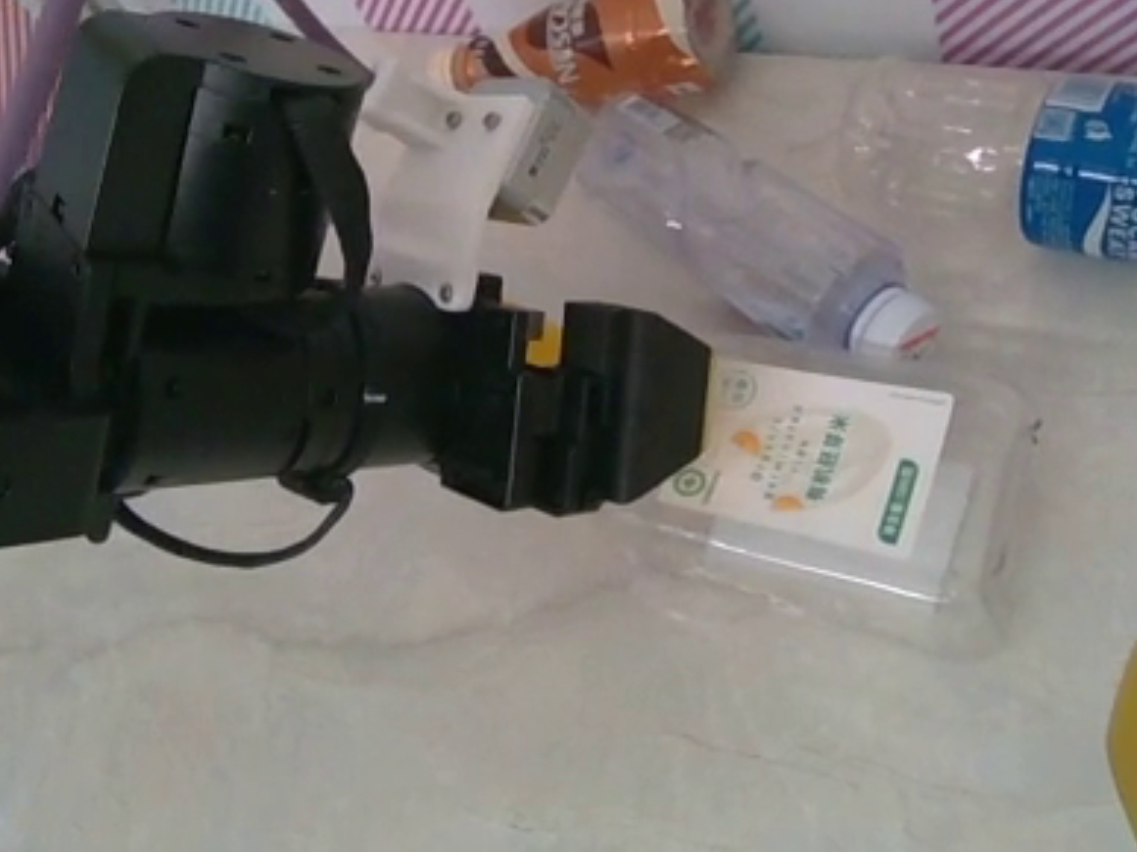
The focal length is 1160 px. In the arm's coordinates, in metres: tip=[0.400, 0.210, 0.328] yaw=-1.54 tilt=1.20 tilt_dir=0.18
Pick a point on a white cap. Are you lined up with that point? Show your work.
White cap: at (894, 324)
Where the gripper would land if it went straight down: below the picture
Gap right in the picture ≈ 0.041 m
Gap up in the picture ≈ 0.221 m
Picture right, in the arm's axes = (cos(yaw), sin(yaw)) = (cos(-1.54), sin(-1.54)) = (0.031, -1.000)
Picture up, in the arm's axes = (-sin(yaw), cos(yaw)) = (1.000, 0.031)
Move = gap right × picture right + gap up × picture up = 0.041 × (0.031, -1.000) + 0.221 × (1.000, 0.031) = (0.222, -0.034) m
Target = tip + move = (0.400, 0.210) + (0.222, -0.034) = (0.622, 0.176) m
Length of the move = √(0.222² + (-0.034)²) = 0.225 m
Lined up (within 0.02 m)? 0.225 ≥ 0.02, so no
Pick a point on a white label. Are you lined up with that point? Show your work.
White label: at (827, 459)
Where the gripper would land if it went straight down: below the picture
Gap right in the picture ≈ 0.009 m
Gap up in the picture ≈ 0.169 m
Picture right, in the arm's axes = (cos(yaw), sin(yaw)) = (cos(-1.54), sin(-1.54)) = (0.031, -1.000)
Picture up, in the arm's axes = (-sin(yaw), cos(yaw)) = (1.000, 0.031)
Move = gap right × picture right + gap up × picture up = 0.009 × (0.031, -1.000) + 0.169 × (1.000, 0.031) = (0.169, -0.004) m
Target = tip + move = (0.400, 0.210) + (0.169, -0.004) = (0.569, 0.206) m
Length of the move = √(0.169² + (-0.004)²) = 0.169 m
Lined up (within 0.02 m)? 0.169 ≥ 0.02, so no
